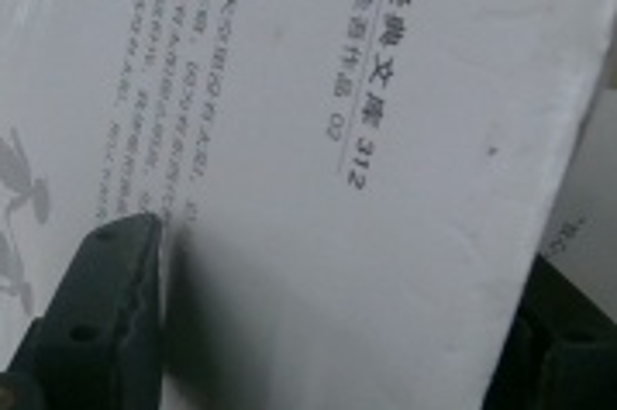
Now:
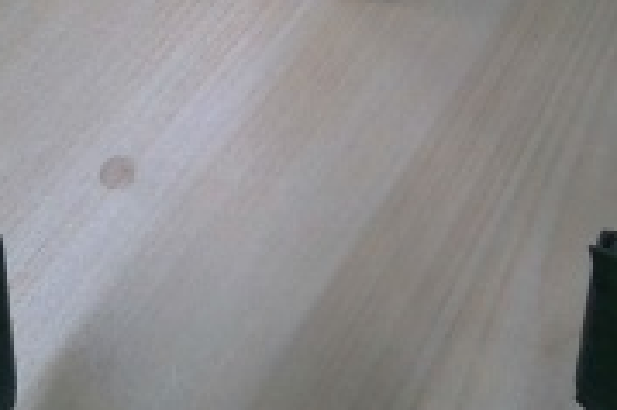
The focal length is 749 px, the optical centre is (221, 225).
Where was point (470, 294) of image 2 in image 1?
out of view
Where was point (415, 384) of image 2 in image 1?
out of view
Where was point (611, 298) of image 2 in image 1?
on the gripper
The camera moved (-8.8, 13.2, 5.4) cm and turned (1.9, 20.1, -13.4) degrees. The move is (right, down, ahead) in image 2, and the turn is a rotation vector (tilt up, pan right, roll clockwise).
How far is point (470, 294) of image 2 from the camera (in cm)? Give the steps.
In image 1: out of view, so can't triangulate
Depth ≈ 13.1 cm
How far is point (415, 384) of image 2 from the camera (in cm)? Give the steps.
In image 1: out of view, so can't triangulate
Depth ≈ 12.6 cm
